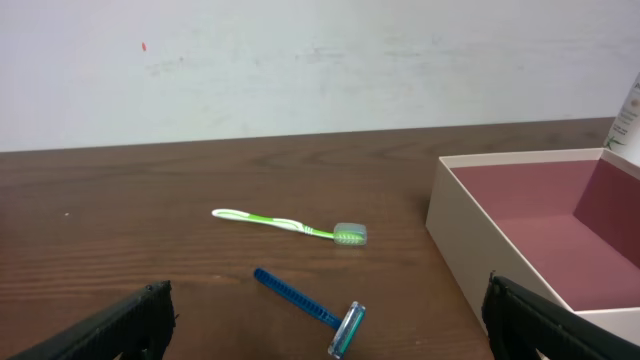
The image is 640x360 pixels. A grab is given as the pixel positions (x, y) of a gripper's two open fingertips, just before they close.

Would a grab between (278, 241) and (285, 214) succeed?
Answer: Yes

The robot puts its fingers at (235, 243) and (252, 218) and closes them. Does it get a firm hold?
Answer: No

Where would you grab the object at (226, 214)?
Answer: [[282, 241], [299, 216]]

